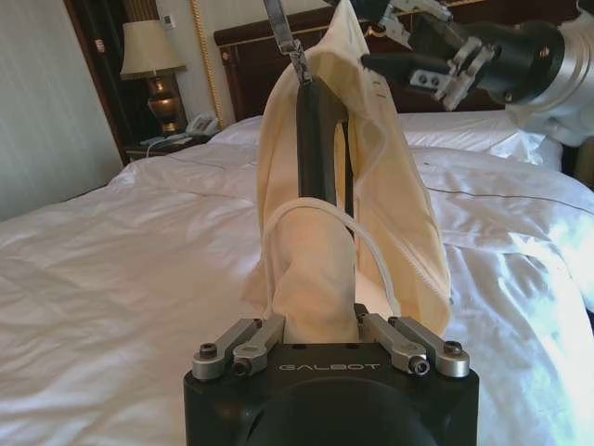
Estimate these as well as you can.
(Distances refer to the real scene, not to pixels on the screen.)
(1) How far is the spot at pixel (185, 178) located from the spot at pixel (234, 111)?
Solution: Estimated: 1160 millimeters.
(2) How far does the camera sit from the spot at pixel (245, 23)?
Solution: I'd estimate 2184 millimeters.
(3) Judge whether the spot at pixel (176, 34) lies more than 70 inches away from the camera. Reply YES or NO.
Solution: YES
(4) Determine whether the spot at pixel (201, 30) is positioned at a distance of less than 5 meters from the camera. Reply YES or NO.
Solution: YES
